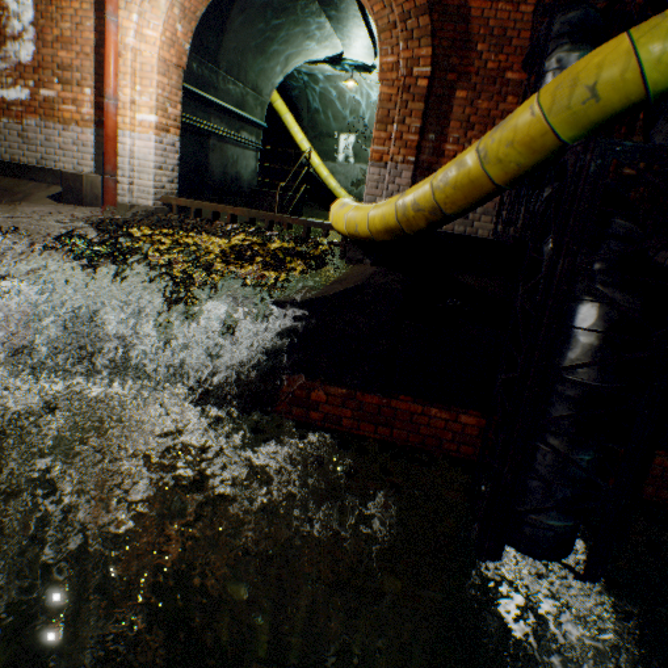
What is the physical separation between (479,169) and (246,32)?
7.77 meters

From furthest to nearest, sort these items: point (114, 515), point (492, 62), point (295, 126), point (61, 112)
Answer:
point (295, 126) → point (61, 112) → point (114, 515) → point (492, 62)

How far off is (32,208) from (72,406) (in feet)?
8.98

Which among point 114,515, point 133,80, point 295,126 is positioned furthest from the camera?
point 295,126

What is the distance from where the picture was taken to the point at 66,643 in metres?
5.41

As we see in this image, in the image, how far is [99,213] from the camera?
602 centimetres

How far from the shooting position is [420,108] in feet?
16.5

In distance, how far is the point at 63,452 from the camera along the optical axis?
503cm

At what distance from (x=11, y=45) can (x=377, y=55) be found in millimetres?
7890

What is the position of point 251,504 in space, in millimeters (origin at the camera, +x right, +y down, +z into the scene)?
(-843, 1763, 4644)

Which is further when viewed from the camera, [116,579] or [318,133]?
[318,133]

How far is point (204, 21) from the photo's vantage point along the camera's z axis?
7.13 m

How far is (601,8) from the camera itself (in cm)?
436

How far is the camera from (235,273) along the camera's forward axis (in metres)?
5.45

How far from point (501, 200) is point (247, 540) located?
15.4 ft

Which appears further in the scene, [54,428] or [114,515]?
[114,515]

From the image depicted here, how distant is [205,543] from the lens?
520cm

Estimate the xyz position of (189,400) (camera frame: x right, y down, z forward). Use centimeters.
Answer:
(-140, 64, 432)

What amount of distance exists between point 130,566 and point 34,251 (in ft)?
12.7

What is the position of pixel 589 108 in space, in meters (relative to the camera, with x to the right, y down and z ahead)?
(1.48, -1.31, 2.23)

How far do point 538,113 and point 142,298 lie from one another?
13.6 ft

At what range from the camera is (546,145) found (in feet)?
8.08

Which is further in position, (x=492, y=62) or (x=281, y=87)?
(x=281, y=87)
